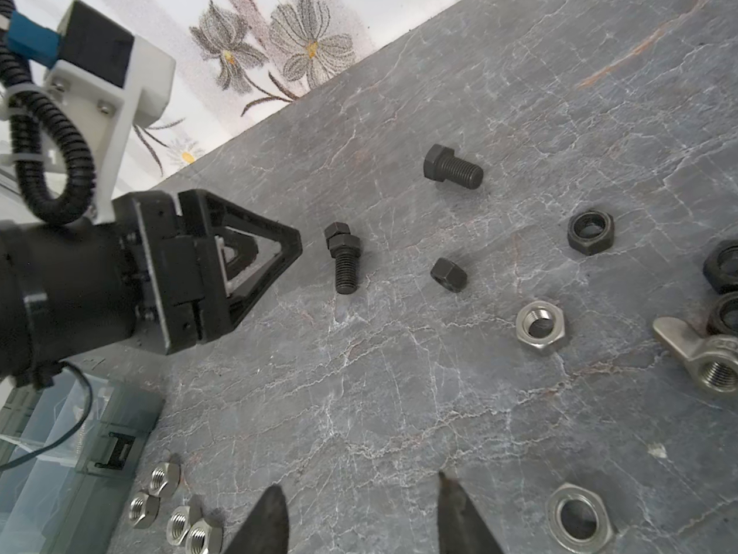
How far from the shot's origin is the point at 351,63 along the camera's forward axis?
49.9 centimetres

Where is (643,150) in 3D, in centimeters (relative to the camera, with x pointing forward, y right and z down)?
(23.0, 15.6, -6.7)

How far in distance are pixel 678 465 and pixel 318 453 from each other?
0.189 metres

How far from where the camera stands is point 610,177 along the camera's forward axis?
0.769 ft

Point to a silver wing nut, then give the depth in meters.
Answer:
(733, 363), 0.153 meters

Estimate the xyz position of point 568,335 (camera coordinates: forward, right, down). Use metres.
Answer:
(0.209, 0.103, 0.029)

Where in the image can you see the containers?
[27,522]

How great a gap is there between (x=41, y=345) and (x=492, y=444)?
0.207 metres

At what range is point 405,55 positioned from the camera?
410mm

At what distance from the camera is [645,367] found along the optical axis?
0.608 feet

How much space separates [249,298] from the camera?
0.686ft

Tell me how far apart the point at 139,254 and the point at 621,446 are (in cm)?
22.2

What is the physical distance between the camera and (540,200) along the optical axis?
9.94 inches

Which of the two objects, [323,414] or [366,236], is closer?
[323,414]

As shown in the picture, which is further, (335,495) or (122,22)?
(122,22)

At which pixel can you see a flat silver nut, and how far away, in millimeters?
(578, 518), 172 millimeters

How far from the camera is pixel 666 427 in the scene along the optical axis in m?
0.172

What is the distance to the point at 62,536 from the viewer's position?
0.994ft

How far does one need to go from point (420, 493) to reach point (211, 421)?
19.7cm

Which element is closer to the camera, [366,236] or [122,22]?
[366,236]
